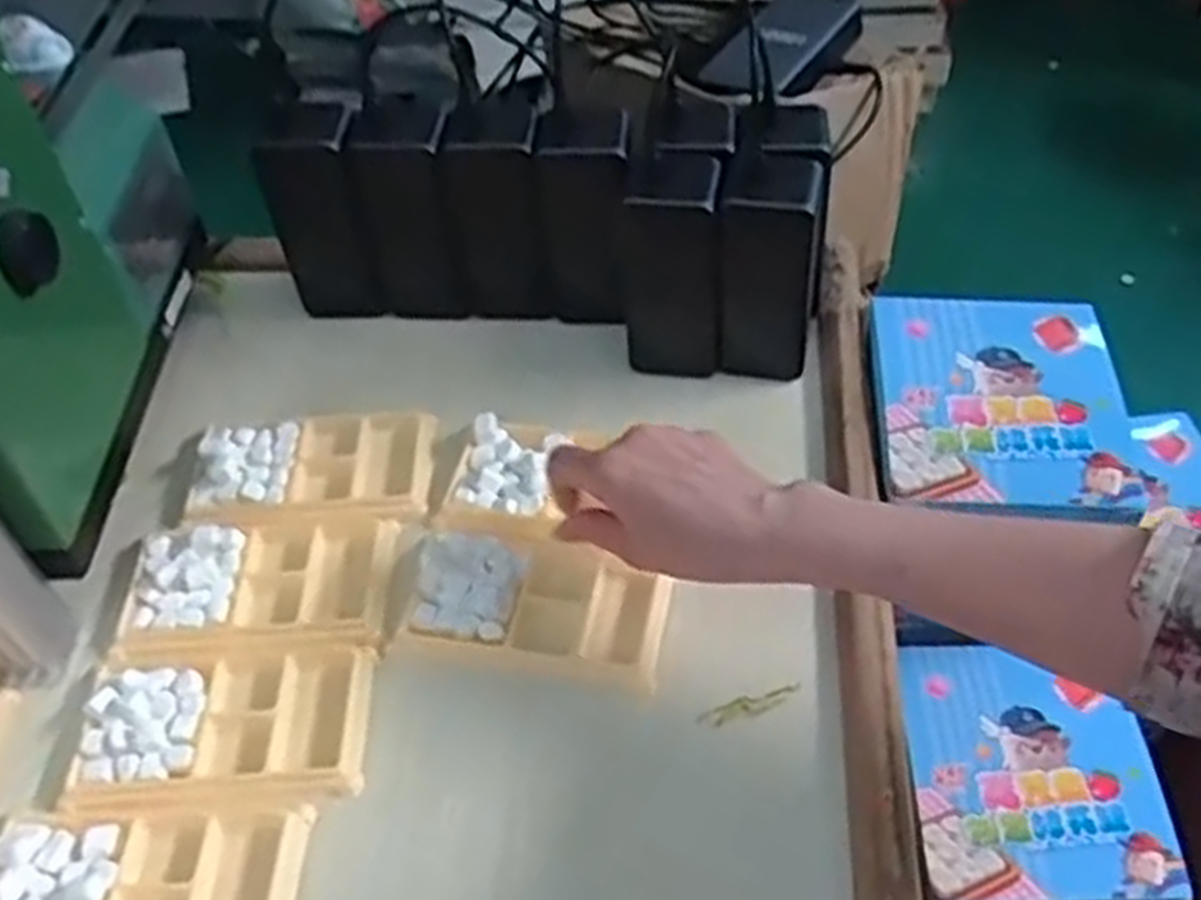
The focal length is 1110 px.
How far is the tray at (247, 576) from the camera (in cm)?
58.8
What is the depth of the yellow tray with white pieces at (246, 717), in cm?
53.2
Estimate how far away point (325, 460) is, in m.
0.63
